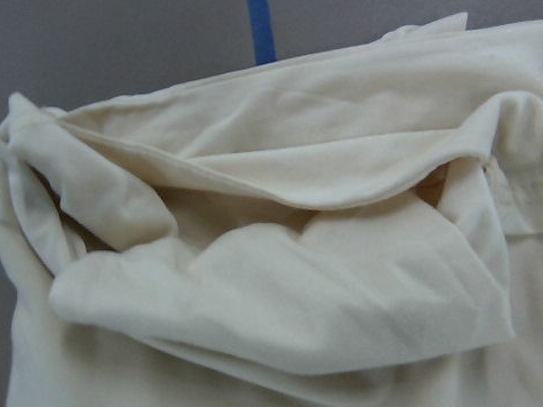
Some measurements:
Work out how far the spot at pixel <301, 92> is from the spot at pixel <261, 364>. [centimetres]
11.3 cm
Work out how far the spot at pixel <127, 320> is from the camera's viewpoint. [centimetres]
18.5 cm
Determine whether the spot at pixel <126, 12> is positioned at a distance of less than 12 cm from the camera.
no
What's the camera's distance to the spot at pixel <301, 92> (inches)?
8.9 in
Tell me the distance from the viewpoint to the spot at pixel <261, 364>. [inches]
7.3 in
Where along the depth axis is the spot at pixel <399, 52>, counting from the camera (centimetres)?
21.9 cm
